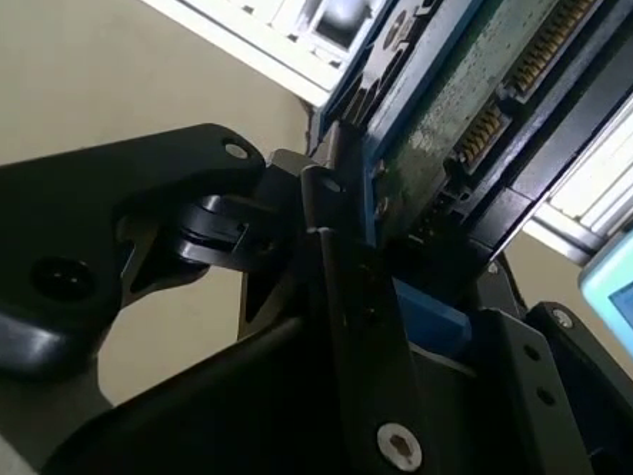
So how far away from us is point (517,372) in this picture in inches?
3.3 inches
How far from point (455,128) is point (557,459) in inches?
2.4 inches
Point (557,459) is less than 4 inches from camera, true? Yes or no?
yes
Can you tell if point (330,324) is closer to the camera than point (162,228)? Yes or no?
yes
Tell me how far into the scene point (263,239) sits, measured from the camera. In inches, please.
4.2 inches
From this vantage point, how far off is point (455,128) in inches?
4.2 inches
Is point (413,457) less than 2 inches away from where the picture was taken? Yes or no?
no
